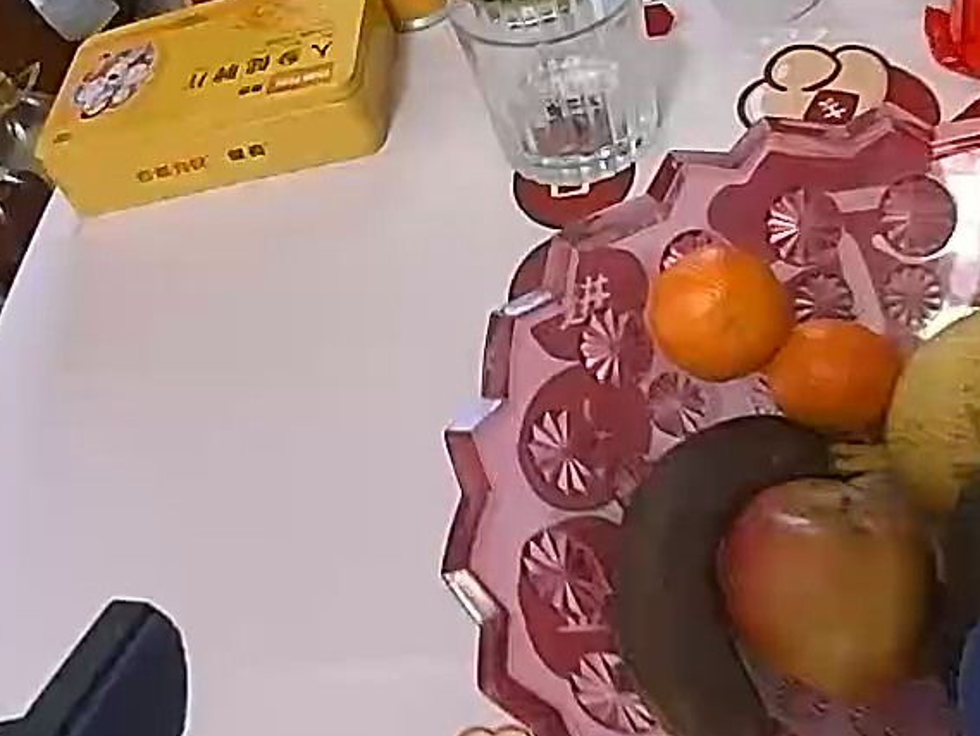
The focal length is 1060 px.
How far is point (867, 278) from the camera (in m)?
0.379
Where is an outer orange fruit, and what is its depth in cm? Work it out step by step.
Pixel: (839, 371)
Opposite edges: (813, 428), (849, 322)
Apparent span = sqrt((849 - 813)^2 + (428 - 322)^2) = 112 px
Physical span ≈ 3.8 cm
Distance from the camera = focal length * physical span / apparent span = 1060 * 3.8 / 112 = 36.0 cm
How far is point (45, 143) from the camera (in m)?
0.504
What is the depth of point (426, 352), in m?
0.435
